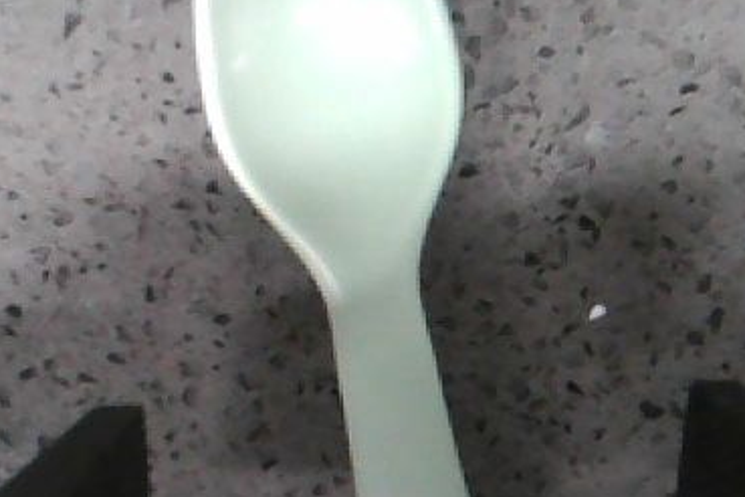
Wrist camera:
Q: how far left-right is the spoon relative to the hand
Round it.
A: I'd say 1 centimetre to the left.
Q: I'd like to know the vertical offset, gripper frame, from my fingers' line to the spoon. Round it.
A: Just 4 centimetres up.
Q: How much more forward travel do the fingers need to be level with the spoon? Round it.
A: Around 3 centimetres forward.
